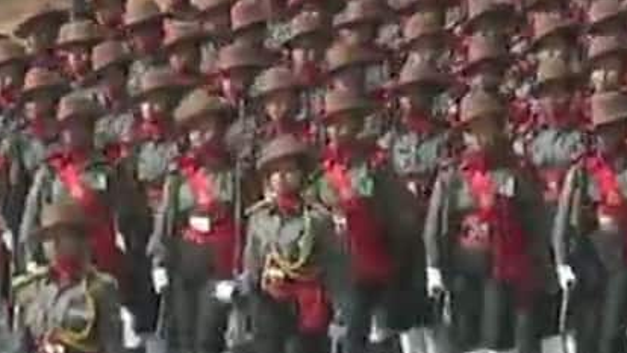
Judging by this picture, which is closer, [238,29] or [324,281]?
[324,281]

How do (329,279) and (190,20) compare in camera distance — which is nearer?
(329,279)

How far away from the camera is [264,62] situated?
26415 millimetres

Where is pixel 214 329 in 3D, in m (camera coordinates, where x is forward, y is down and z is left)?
(24.48, 0.93, 0.60)

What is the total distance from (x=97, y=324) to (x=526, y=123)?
5198 millimetres

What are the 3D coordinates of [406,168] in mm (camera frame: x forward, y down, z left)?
(24967, -47, -577)

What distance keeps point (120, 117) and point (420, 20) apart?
2.55 m

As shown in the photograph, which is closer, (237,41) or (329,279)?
(329,279)

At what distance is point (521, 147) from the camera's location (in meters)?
24.9

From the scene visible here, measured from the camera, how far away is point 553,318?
81.3ft

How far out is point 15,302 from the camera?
21.4 m

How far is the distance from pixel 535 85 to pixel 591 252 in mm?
1568

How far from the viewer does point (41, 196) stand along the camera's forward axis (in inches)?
950

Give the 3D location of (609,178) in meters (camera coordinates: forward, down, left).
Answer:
(24.27, 0.01, -1.78)

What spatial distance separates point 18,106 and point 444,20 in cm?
346

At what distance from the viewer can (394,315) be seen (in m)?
24.8

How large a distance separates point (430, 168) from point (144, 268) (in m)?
1.93

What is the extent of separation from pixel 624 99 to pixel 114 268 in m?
3.30

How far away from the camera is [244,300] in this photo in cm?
2375

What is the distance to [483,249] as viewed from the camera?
24399 mm

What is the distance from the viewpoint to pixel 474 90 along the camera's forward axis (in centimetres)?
2517
